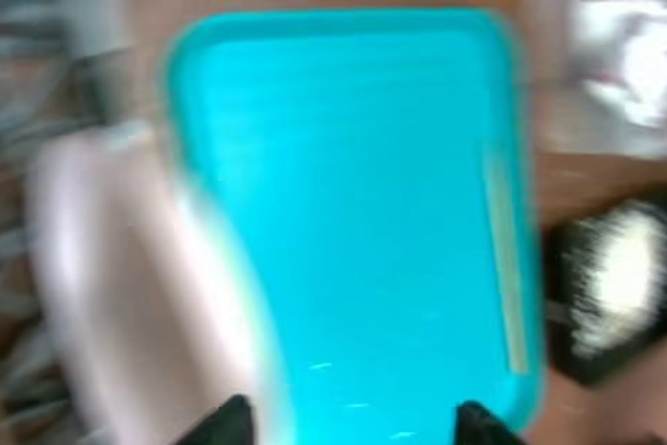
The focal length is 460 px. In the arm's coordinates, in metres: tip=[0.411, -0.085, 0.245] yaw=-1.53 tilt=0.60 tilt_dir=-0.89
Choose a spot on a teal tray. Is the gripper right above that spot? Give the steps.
Teal tray: pixel (368, 212)
Where the gripper would land: (179, 266)
Offset right in the image ≈ 0.149 m
Offset up in the image ≈ 0.037 m
Image right, in the arm's axes = (cos(yaw), sin(yaw)) = (cos(-1.53), sin(-1.53)) = (0.041, -0.999)
Image up, in the arm's axes = (-sin(yaw), cos(yaw)) = (0.999, 0.041)
Move = offset right × image right + offset up × image up = 0.149 × (0.041, -0.999) + 0.037 × (0.999, 0.041) = (0.043, -0.147) m
New position = tip + move = (0.411, -0.085) + (0.043, -0.147) = (0.454, -0.232) m
Length of the move = √(0.043² + (-0.147)²) = 0.153 m
Lined up (within 0.02 m)? 0.153 ≥ 0.02, so no
